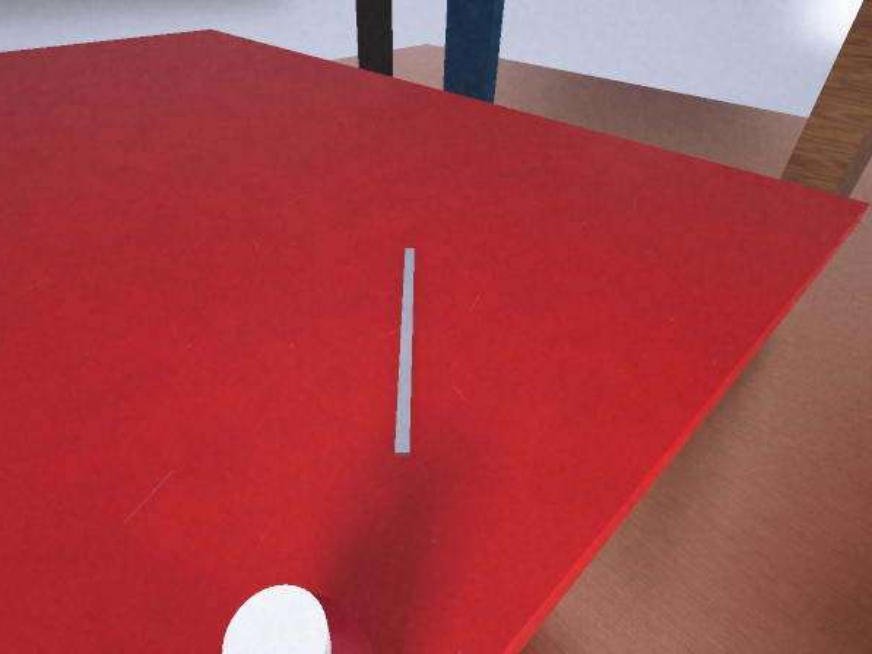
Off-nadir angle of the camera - 51 degrees
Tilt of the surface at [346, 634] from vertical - 34 degrees
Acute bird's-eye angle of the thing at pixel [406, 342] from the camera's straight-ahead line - 3 degrees
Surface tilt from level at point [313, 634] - 0 degrees
